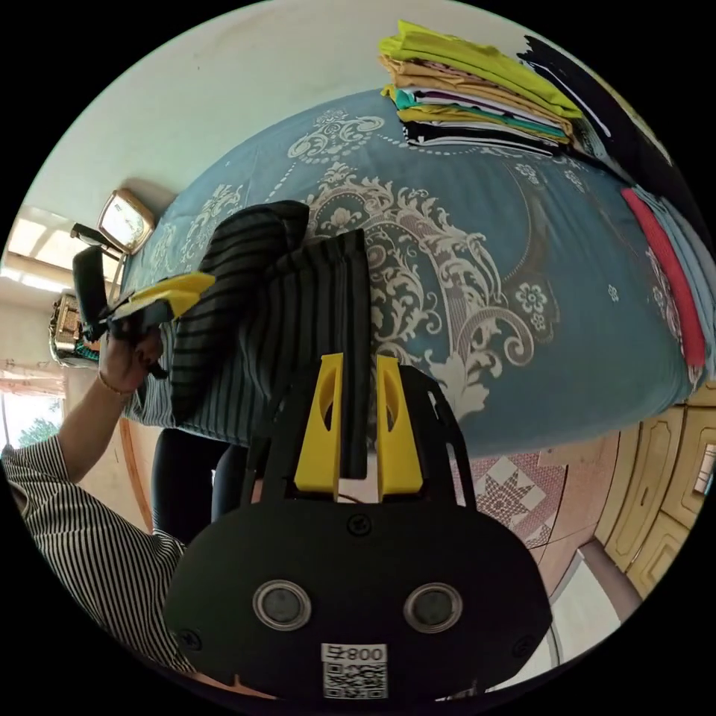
Measure how far the point at 289,319 and the point at 195,329 are from each other. In mm, please. 174
From where this photo was taken, how far away is the point at 324,349? In mm, please. 245
What's the distance to the point at 426,299 from the camera position? In mm, please. 226
Tell me the distance between the camera and the point at 289,319. In mm, please. 267
does the point at 195,329 exceed 600mm in distance from the camera no
